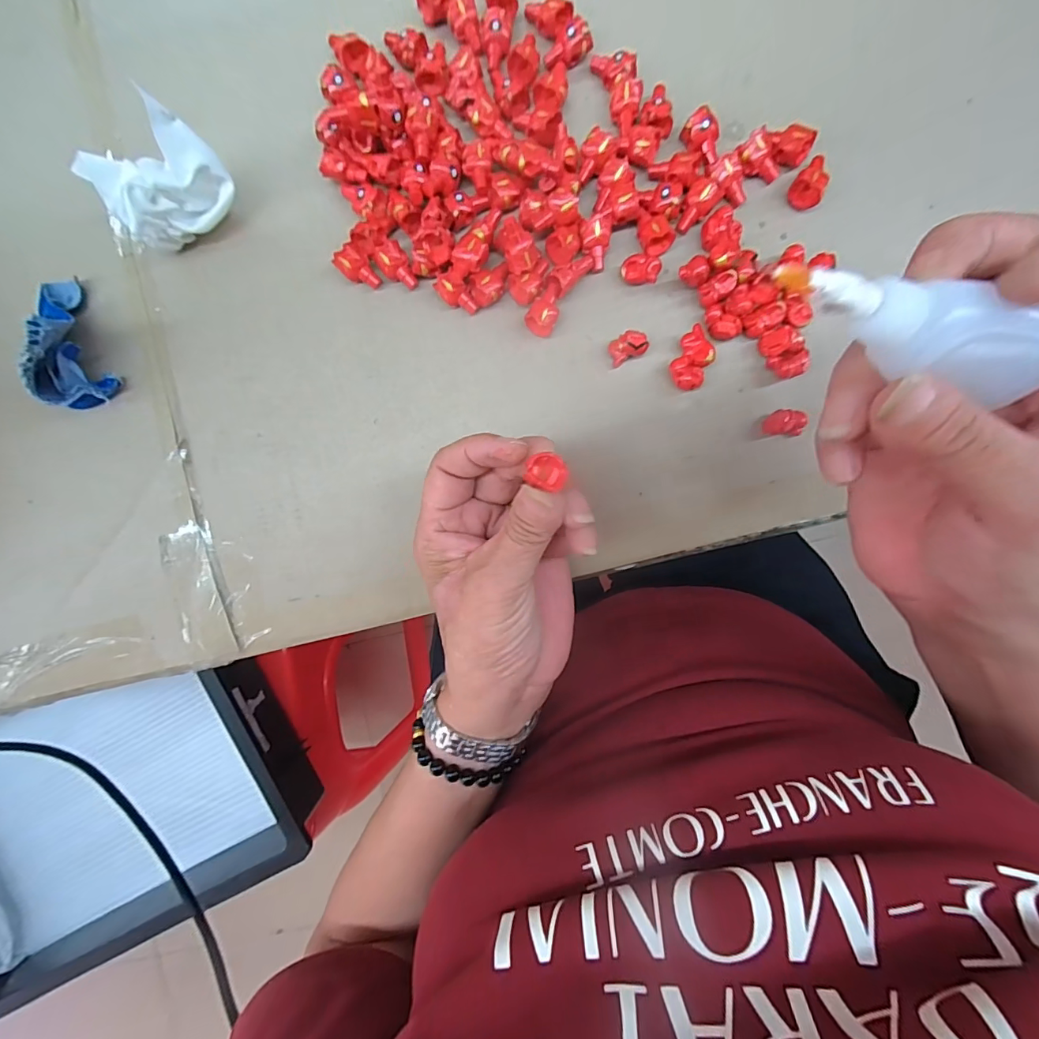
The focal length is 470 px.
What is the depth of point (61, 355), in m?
0.238
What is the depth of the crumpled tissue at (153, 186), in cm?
24.1
